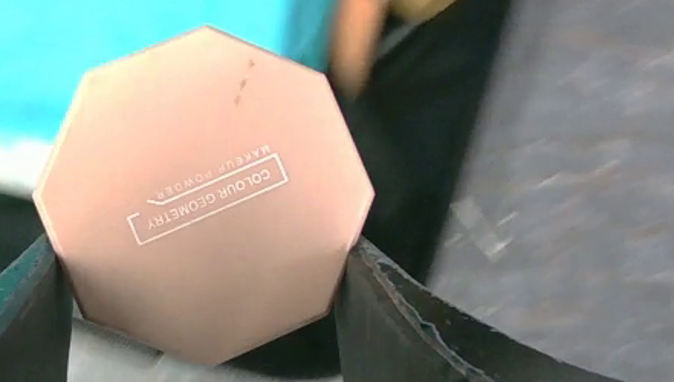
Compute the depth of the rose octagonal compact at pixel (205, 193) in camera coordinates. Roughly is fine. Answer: The rose octagonal compact at pixel (205, 193) sits about 5 inches away.
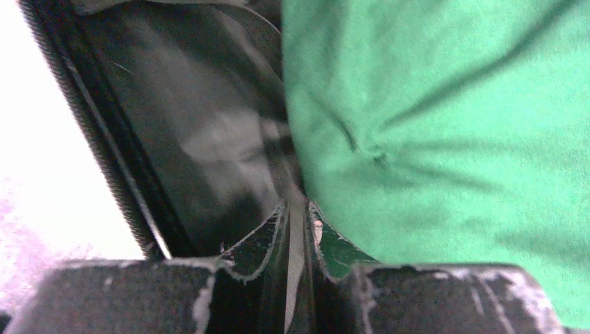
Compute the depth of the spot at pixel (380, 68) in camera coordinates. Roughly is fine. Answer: The spot at pixel (380, 68) sits about 5 inches away.
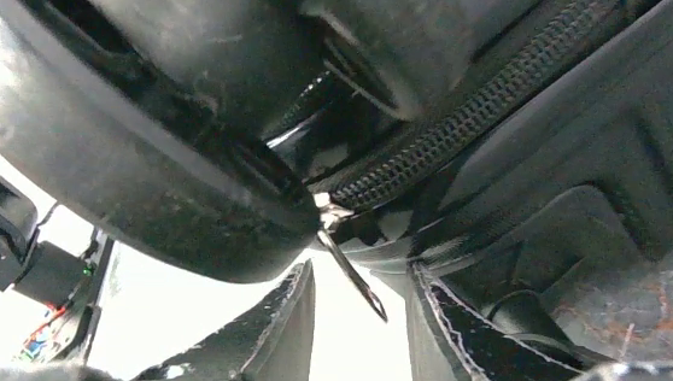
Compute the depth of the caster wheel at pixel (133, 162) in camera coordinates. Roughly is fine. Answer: The caster wheel at pixel (133, 162) sits about 2 inches away.
